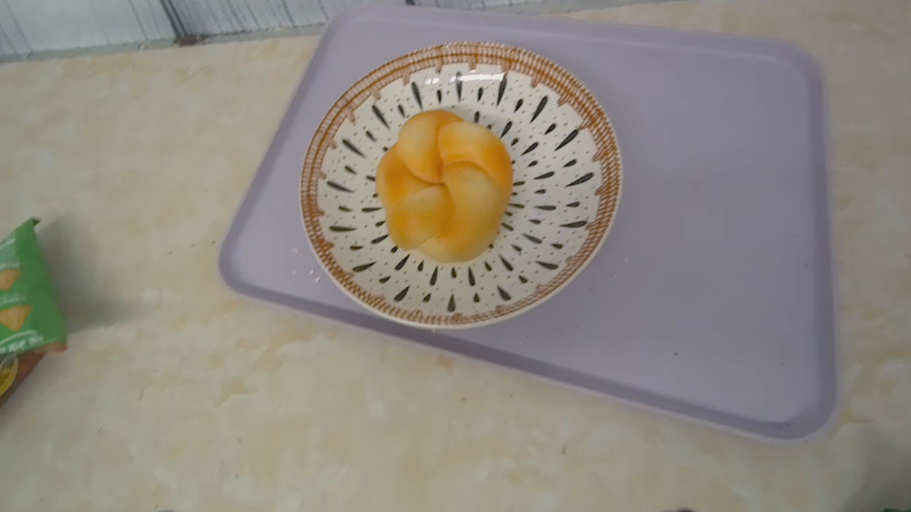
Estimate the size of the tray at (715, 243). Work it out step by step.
Physical size ≈ 37.9 cm
Edge pixels: (289, 106), (830, 257)
Size in pixels = √((830 - 289)² + (257 - 106)²) = 562 px
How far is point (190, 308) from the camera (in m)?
0.336
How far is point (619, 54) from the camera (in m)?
0.373
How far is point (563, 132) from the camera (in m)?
0.323
